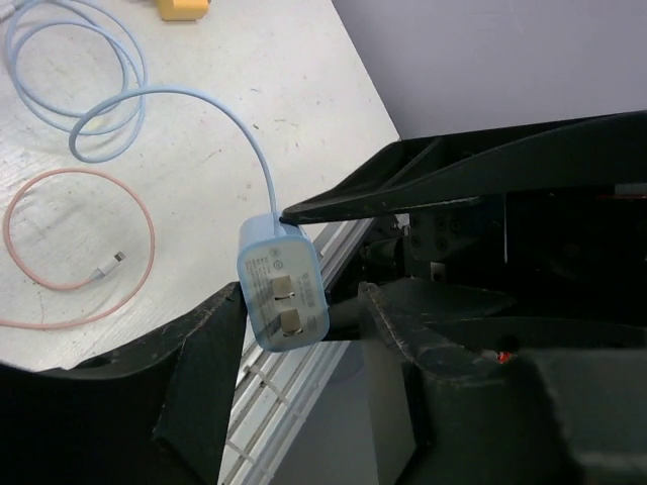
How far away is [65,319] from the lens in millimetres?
301

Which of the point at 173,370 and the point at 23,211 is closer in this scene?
the point at 173,370

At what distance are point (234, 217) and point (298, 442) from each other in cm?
26.3

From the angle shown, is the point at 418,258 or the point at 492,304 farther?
the point at 418,258

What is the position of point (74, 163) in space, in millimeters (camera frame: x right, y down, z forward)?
(-196, -67, 319)

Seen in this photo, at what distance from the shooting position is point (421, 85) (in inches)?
25.85

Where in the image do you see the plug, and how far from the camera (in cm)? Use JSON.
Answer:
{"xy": [283, 288], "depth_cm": 13.7}

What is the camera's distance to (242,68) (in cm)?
45.6

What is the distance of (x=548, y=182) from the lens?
0.433 ft

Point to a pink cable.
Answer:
(153,240)

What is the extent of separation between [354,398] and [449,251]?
387 millimetres

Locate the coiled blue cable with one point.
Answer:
(102, 110)

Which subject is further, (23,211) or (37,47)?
(37,47)

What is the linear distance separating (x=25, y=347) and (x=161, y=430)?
28.1 centimetres

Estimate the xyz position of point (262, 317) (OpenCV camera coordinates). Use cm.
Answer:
(-1.9, 2.5, 14.1)

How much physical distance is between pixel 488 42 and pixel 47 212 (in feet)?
1.958

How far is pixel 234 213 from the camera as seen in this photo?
0.423 meters

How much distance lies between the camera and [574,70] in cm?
54.6

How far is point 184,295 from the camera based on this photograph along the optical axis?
0.372m

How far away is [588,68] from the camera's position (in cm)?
53.8
